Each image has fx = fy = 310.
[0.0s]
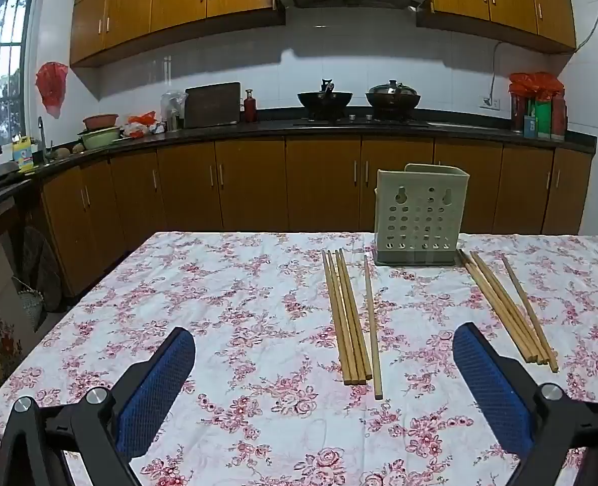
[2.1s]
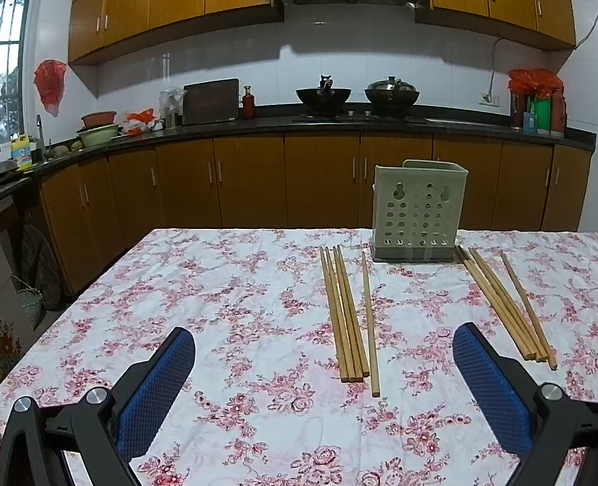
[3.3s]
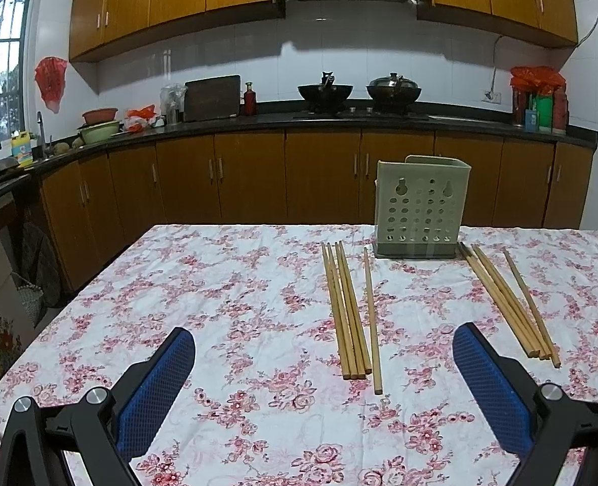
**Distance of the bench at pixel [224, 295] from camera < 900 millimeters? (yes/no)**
Yes.

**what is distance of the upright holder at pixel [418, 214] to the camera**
I'd estimate 413 millimeters.

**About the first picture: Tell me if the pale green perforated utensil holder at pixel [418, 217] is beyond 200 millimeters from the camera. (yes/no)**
Yes.

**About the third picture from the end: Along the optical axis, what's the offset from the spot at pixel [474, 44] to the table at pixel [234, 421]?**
About -1357 millimeters.

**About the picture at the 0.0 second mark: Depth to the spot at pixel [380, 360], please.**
Its depth is about 282 millimeters.

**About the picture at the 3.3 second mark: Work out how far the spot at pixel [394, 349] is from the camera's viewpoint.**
I'd say 282 millimeters.

